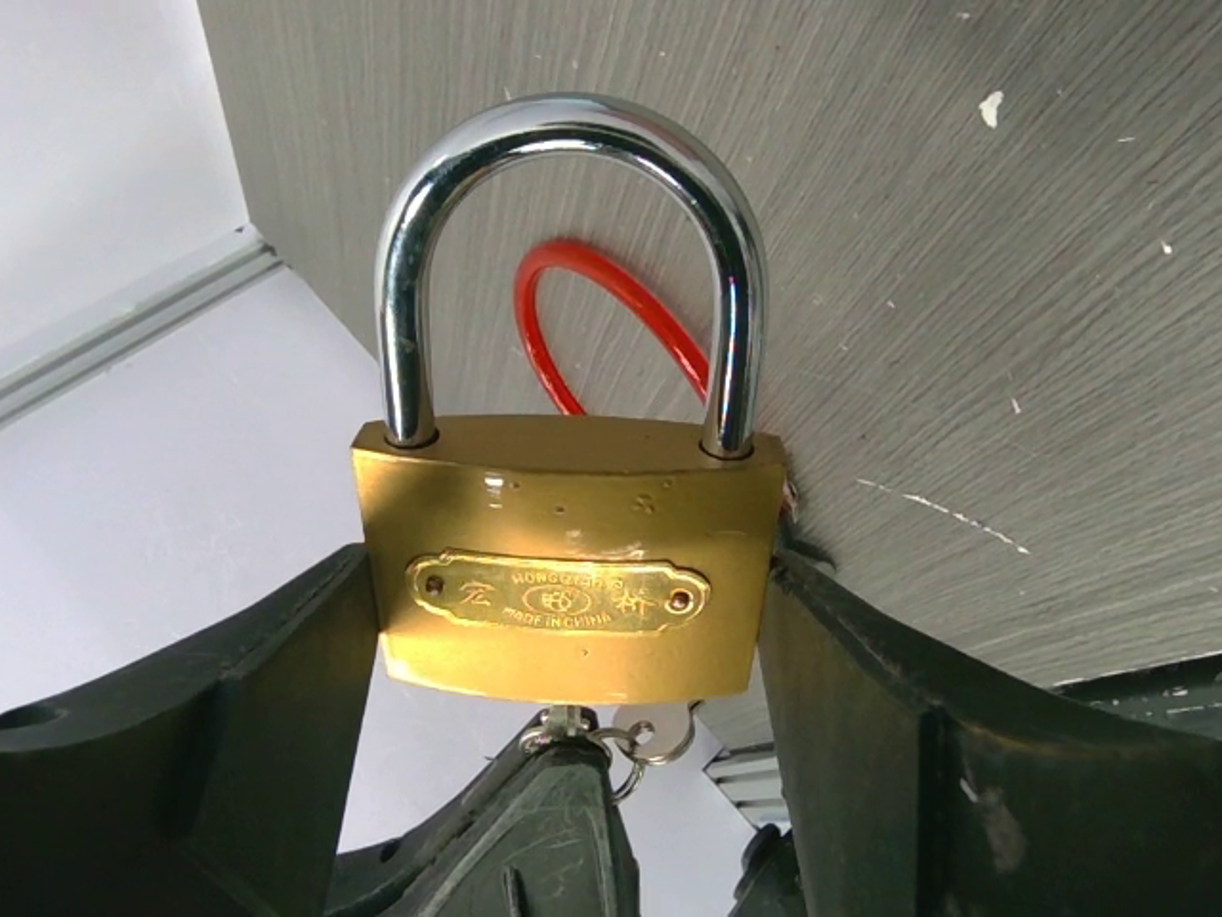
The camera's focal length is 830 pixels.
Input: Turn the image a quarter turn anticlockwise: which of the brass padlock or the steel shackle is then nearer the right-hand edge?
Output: the brass padlock
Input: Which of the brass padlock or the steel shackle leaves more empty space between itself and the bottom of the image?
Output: the steel shackle
